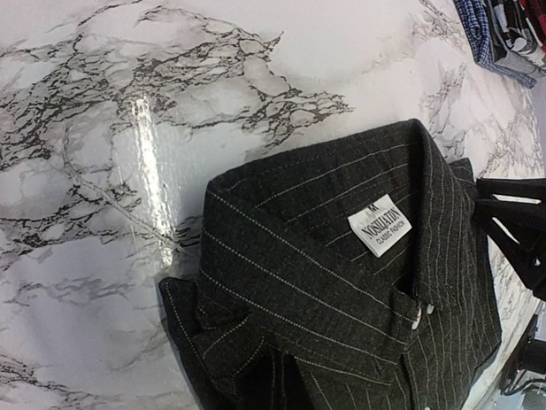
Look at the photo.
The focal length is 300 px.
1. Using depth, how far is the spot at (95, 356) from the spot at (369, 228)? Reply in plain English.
They're about 5.2 inches apart.
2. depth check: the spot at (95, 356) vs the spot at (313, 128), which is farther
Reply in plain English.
It's the spot at (313, 128).
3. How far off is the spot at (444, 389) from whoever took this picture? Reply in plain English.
6.0 inches.
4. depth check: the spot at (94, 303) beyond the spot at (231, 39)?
No.
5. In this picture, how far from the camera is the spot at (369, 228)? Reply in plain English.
Roughly 5.1 inches.
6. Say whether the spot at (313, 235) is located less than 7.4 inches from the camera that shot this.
Yes.
